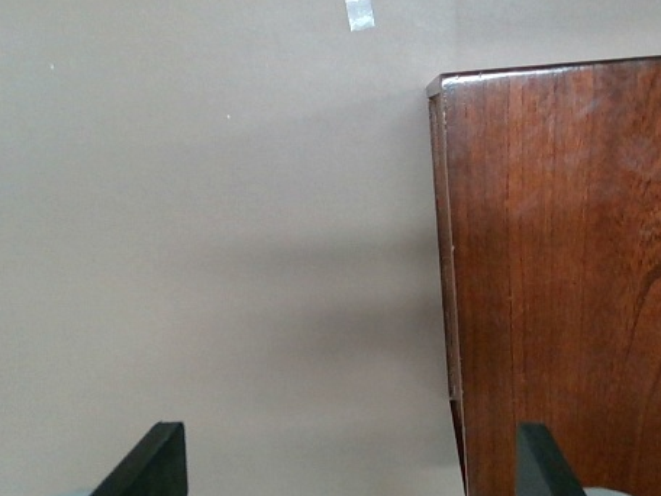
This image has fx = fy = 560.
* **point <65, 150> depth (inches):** 24
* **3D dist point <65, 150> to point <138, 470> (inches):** 21
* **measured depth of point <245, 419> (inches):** 26
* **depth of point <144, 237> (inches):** 24
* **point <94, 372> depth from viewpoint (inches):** 26
